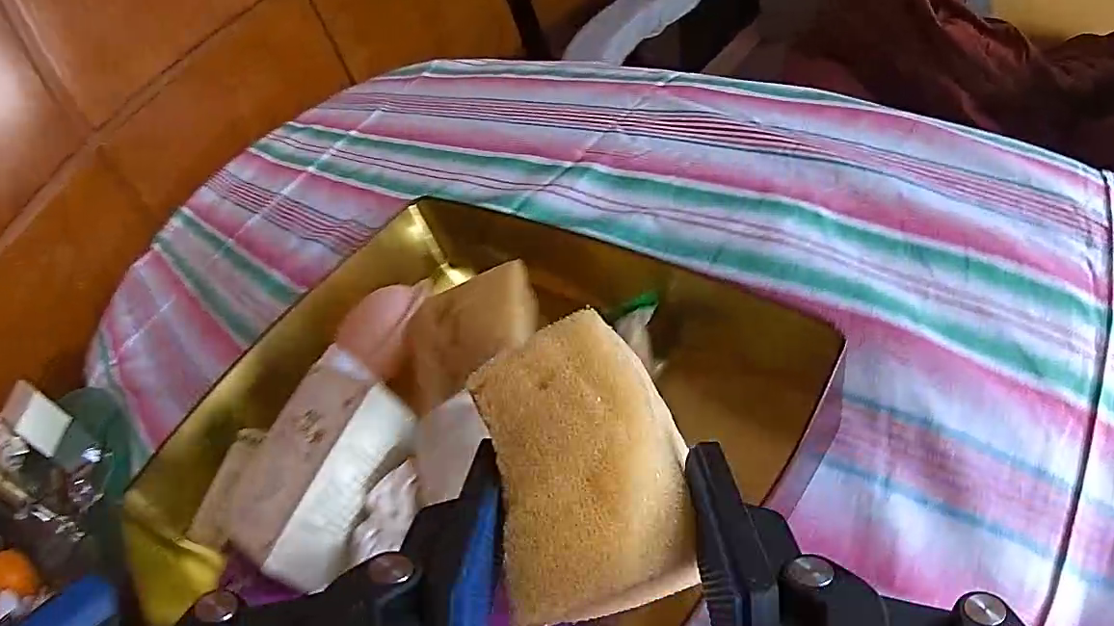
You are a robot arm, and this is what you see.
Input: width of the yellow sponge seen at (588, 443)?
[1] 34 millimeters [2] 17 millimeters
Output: 1
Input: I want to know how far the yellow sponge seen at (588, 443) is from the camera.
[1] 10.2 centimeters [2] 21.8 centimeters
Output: 1
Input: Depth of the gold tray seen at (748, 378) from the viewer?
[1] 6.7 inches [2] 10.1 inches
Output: 2
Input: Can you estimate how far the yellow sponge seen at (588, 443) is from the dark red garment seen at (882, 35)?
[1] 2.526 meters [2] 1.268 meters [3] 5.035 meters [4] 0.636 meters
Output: 4
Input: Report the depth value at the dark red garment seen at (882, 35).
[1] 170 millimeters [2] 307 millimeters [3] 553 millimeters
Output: 3
